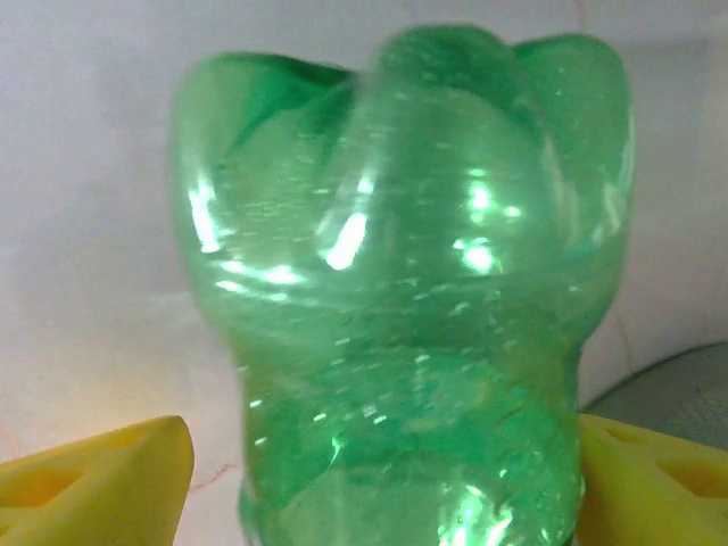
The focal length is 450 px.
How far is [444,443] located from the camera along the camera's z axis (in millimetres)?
61

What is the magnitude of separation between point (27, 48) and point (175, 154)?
26mm

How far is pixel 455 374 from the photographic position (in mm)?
62

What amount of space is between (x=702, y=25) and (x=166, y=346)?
152mm

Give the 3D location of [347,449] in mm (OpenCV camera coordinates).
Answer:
(-2, 24, 61)

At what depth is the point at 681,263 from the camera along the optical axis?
141 mm

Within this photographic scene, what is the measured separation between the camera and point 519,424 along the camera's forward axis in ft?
0.206

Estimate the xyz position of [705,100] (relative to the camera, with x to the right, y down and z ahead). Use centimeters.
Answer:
(9.4, -4.7, 12.2)

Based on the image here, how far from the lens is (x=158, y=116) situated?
0.081m

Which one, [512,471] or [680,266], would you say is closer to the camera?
[512,471]

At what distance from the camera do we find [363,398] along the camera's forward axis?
0.062 meters

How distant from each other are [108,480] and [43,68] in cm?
6.7

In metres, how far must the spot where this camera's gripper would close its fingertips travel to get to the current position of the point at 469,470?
0.037

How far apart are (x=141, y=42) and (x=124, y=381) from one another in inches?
2.62

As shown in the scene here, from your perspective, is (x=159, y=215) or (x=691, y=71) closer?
(x=159, y=215)

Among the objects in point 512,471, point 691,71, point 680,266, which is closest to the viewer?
point 512,471

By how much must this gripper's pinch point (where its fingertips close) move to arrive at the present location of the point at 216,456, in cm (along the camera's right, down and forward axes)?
(-3.8, 1.0, 1.5)

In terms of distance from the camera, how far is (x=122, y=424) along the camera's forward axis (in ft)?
0.320

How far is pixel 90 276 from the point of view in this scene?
86mm

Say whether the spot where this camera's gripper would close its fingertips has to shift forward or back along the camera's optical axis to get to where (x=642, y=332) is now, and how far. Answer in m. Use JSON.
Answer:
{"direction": "forward", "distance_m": 0.053}

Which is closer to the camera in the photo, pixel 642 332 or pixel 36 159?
pixel 36 159

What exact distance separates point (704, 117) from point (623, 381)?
0.085m

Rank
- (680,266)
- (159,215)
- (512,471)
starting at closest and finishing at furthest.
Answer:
(512,471)
(159,215)
(680,266)

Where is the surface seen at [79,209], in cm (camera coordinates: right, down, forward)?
(-5.2, -1.1, 8.1)

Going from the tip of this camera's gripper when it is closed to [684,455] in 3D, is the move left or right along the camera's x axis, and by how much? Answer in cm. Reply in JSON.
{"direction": "right", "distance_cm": 5.0}

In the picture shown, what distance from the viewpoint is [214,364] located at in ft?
0.328

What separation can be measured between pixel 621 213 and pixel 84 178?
126 millimetres
